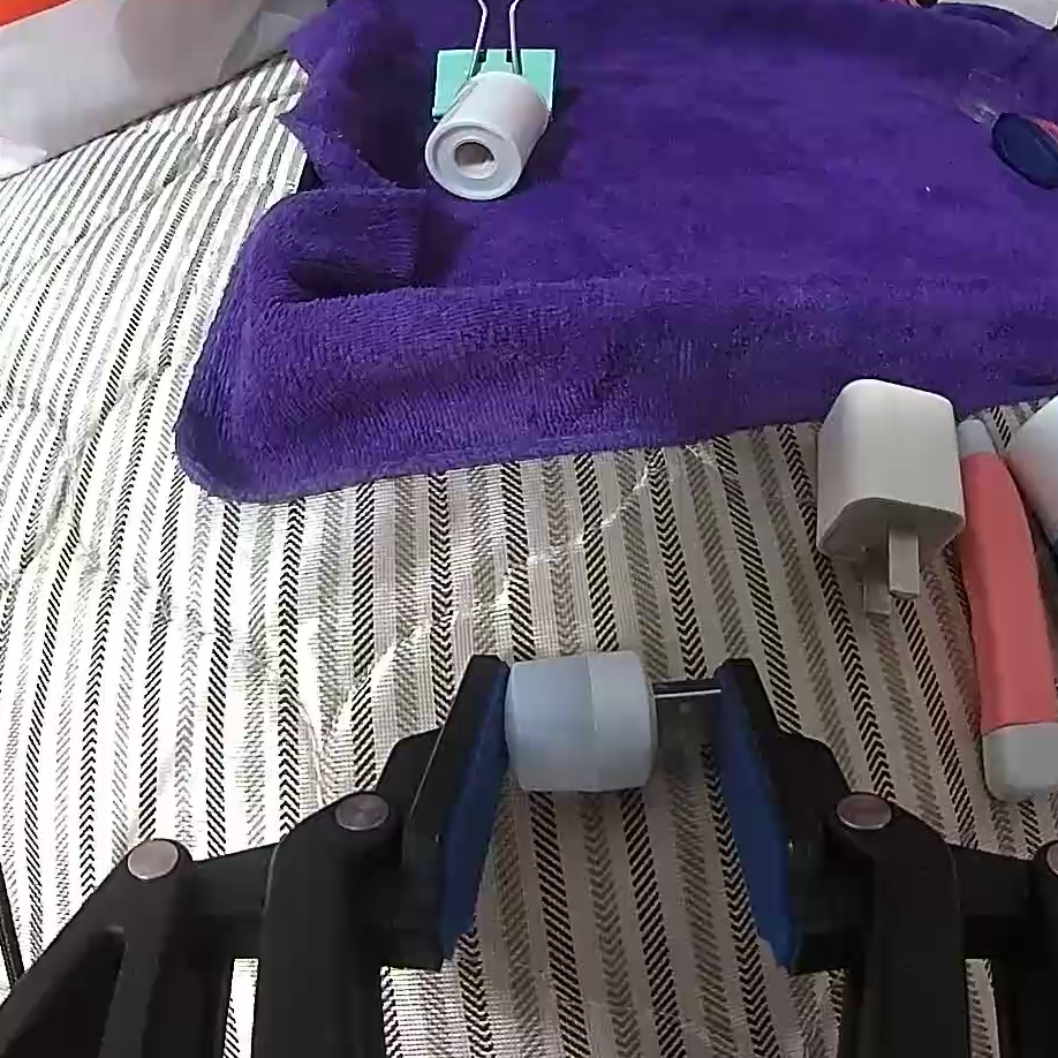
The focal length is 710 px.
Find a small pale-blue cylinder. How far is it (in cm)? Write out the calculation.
Position in the image: (581, 720)
Edge pixels: (575, 655), (585, 792)
Size in pixels = √((585 - 575)² + (792 - 655)²) = 137 px
Real size ≈ 2.2 cm
Depth = focal length · real size / size in pixels = 710 · 2.2 / 137 = 11.4 cm
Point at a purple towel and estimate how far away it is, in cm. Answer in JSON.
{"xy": [737, 251], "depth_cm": 18.5}
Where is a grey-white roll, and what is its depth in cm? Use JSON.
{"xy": [488, 133], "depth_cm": 17.1}
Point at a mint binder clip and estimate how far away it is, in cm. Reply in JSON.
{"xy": [496, 55], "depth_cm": 20.5}
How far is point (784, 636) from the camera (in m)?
0.135
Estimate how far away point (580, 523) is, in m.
0.145
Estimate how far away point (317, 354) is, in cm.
12.2
